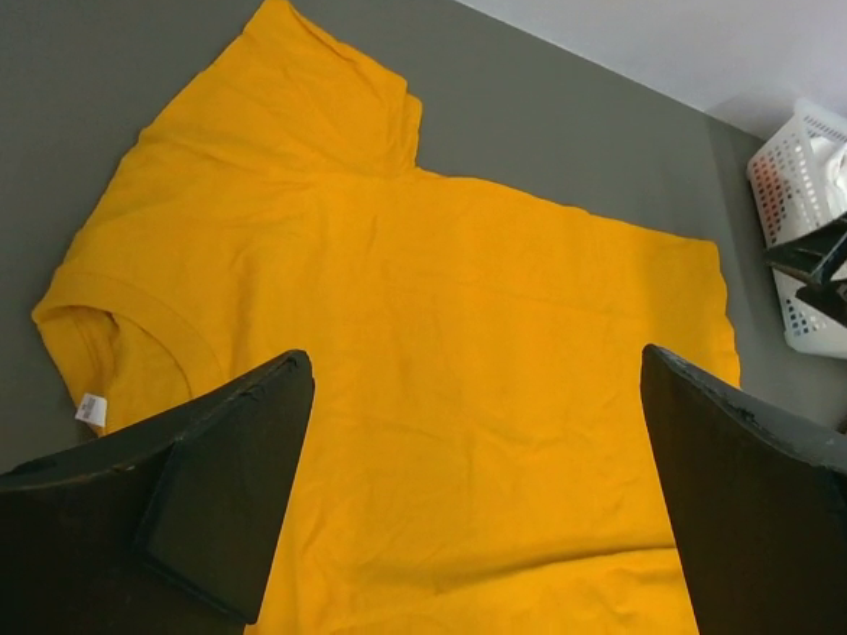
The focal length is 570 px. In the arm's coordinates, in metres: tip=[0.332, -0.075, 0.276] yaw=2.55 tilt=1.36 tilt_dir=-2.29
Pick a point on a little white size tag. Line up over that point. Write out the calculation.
Little white size tag: at (91, 411)
Spot straight below the gripper: (262, 472)
Error right in the image: about -0.096 m
Error up in the image: about 0.020 m
Image right, in the arm's axes = (cos(yaw), sin(yaw)) = (cos(2.55), sin(2.55)) = (-0.830, 0.558)
Image up, in the arm's axes = (-sin(yaw), cos(yaw)) = (-0.558, -0.830)
Move = error right * image right + error up * image up = -0.096 * (-0.830, 0.558) + 0.020 * (-0.558, -0.830) = (0.069, -0.070) m
Target = tip + move = (0.332, -0.075) + (0.069, -0.070) = (0.401, -0.145) m
Distance to move = sqrt(0.069^2 + (-0.070)^2) = 0.098 m
Lined up to begin with (within 0.02 m)? 0.098 >= 0.02, so no
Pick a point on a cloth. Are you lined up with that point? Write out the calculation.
Cloth: at (477, 493)
Spot straight below the gripper: (262, 472)
Error right in the image: about 0.156 m
Error up in the image: about -0.002 m
Image right, in the arm's axes = (cos(yaw), sin(yaw)) = (cos(2.55), sin(2.55)) = (-0.830, 0.558)
Image up, in the arm's axes = (-sin(yaw), cos(yaw)) = (-0.558, -0.830)
Move = error right * image right + error up * image up = 0.156 * (-0.830, 0.558) + (-0.002) * (-0.558, -0.830) = (-0.128, 0.089) m
Target = tip + move = (0.332, -0.075) + (-0.128, 0.089) = (0.204, 0.014) m
Distance to move = sqrt((-0.128)^2 + 0.089^2) = 0.156 m
Lined up (within 0.02 m)? 0.156 >= 0.02, so no
